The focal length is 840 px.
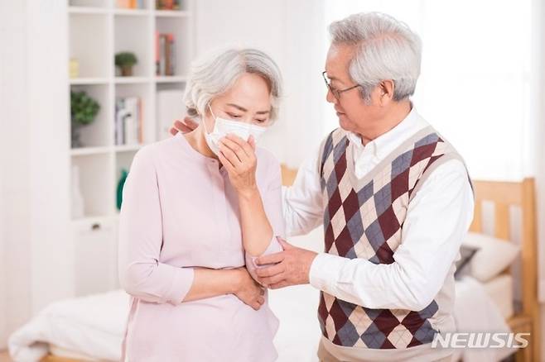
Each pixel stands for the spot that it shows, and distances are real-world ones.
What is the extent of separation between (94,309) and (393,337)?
1.79m

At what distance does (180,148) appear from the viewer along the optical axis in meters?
1.91

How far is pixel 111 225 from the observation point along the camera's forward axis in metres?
4.61

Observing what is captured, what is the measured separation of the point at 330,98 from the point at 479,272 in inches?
77.4

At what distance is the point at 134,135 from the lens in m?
4.78

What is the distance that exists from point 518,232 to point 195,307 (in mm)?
2447

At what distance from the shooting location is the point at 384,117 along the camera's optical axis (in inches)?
78.0

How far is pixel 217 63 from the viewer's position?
1.83 metres

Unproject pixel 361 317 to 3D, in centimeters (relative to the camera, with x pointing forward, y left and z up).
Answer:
(200, -21, -33)

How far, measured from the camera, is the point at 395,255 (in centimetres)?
187

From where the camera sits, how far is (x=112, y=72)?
4.55 meters

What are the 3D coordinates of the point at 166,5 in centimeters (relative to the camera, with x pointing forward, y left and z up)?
(490, 62, 103)

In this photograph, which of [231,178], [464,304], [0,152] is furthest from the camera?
[0,152]

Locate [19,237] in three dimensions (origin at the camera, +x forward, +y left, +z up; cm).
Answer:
(434, 131, -29)

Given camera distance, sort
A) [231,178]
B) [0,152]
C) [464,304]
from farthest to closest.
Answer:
[0,152] → [464,304] → [231,178]

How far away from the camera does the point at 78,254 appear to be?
4.49m

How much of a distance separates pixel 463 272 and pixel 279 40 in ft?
5.45

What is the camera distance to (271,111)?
195 centimetres

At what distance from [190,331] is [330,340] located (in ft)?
1.28

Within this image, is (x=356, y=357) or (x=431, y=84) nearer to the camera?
(x=356, y=357)

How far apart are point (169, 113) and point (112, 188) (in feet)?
1.89

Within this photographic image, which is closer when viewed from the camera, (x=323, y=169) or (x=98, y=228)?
(x=323, y=169)

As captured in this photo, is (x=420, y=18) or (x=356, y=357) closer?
(x=356, y=357)
